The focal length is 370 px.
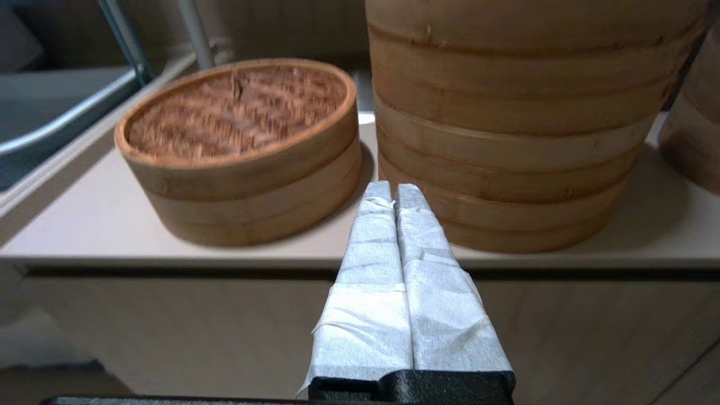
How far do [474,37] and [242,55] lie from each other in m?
0.790

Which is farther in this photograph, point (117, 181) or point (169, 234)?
point (117, 181)

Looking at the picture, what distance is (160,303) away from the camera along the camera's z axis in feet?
1.473

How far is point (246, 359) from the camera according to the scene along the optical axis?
52.3cm

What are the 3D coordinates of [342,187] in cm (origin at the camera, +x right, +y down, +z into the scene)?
(-2.1, -2.4, 42.4)

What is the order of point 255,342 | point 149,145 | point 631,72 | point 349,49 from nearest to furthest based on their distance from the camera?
1. point 631,72
2. point 149,145
3. point 255,342
4. point 349,49

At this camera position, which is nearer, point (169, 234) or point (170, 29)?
point (169, 234)

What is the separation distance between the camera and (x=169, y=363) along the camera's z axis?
0.556m

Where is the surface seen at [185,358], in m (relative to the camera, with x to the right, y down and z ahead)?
(-0.260, 0.224, 0.538)

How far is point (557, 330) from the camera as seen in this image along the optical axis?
0.422 meters

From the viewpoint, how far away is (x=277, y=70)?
49.8cm

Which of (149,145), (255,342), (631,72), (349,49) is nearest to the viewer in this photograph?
(631,72)

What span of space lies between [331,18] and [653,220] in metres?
0.779

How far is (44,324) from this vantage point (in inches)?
27.41

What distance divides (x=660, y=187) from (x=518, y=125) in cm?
26.0

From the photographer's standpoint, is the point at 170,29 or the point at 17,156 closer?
the point at 17,156

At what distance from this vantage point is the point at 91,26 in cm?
88.2

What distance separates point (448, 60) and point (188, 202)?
275 millimetres

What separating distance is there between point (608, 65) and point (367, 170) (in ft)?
0.955

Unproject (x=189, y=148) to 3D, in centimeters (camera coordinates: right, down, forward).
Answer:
(-17.5, -6.0, 37.2)

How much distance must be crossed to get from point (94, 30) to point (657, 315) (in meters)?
1.225

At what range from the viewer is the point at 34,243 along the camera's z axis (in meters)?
0.435

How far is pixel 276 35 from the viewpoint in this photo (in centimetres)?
91.6
